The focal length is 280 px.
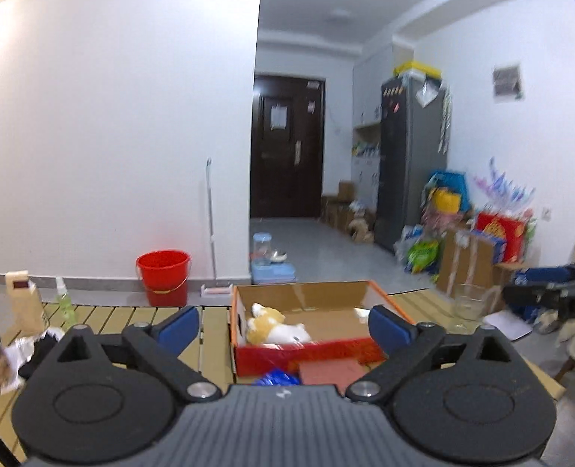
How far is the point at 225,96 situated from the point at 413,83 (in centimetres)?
180.7

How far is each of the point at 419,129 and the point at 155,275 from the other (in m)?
2.489

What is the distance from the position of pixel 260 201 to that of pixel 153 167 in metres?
2.578

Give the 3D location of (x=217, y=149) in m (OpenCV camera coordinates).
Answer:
(-0.420, -0.505, 1.589)

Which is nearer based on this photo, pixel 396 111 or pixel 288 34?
pixel 396 111

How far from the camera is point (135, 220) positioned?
1591mm

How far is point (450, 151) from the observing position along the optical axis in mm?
2396

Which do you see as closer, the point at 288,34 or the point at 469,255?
the point at 469,255

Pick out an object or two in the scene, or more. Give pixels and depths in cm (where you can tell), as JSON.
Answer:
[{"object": "red bucket", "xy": [164, 275], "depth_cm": 141.9}, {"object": "clear glass", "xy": [469, 307]}, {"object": "small spray bottle", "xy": [65, 302], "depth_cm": 45.7}, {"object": "open cardboard box", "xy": [362, 350], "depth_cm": 44.3}, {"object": "blue wrapper", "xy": [276, 378], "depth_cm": 39.5}, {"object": "tan carton", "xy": [22, 303]}]

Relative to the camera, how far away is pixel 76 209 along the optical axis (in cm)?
148.0

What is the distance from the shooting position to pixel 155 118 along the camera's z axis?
1.461m

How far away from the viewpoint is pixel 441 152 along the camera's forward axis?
7.917 ft

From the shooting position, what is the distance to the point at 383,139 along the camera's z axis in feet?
8.959

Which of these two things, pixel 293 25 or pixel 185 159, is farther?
pixel 293 25

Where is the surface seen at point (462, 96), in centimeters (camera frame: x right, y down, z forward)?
(169.7, -134.4, 208.0)

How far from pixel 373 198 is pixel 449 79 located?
1.845 meters

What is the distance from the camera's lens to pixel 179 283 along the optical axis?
149.9 cm

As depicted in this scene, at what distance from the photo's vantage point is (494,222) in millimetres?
1498
